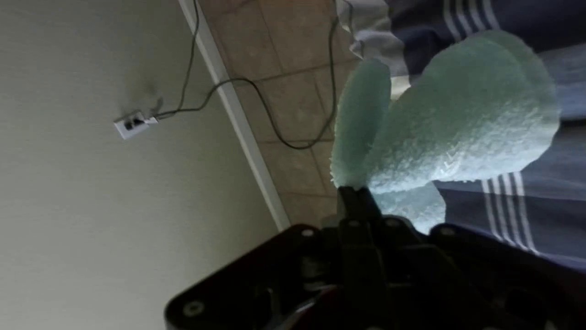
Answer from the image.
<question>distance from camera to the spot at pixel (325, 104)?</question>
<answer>135.3 centimeters</answer>
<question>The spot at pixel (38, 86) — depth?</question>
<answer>102.7 centimeters</answer>
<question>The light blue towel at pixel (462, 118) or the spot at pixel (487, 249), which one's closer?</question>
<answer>The spot at pixel (487, 249)</answer>
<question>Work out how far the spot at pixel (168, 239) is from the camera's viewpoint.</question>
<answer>136.9 centimeters</answer>
